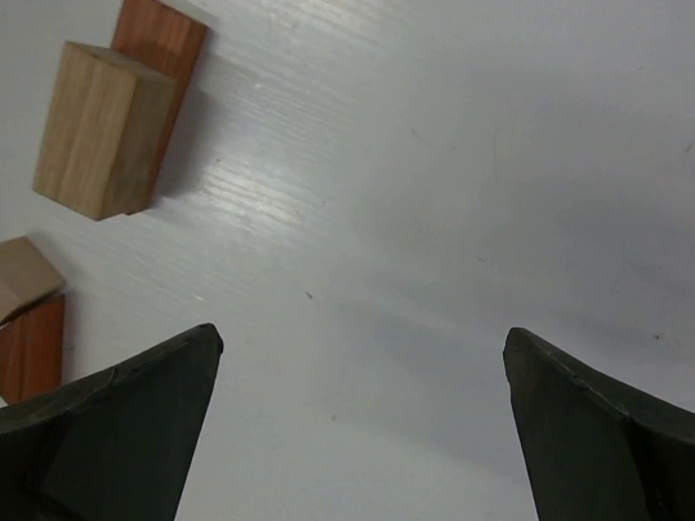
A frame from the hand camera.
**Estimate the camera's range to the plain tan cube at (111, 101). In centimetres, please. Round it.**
18 centimetres from the camera.

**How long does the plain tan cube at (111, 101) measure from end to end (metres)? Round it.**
I make the plain tan cube at (111, 101) about 0.06 metres.

